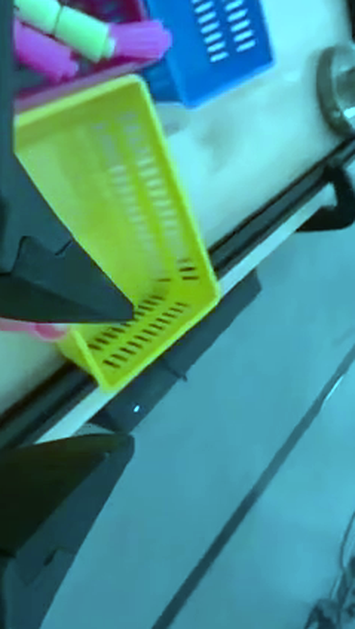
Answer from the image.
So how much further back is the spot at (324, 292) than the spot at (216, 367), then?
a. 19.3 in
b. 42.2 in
a
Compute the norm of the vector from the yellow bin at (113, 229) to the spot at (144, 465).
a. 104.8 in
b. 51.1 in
b
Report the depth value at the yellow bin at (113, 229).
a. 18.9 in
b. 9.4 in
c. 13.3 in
c
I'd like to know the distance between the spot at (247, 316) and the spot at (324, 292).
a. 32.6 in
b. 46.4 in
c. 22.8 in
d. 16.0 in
c
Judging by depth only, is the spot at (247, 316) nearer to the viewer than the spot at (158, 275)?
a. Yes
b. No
b
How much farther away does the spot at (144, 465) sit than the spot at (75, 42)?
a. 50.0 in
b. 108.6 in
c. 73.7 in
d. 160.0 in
a
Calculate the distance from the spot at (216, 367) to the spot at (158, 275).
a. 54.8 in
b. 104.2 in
a
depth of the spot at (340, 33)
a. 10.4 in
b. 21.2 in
b
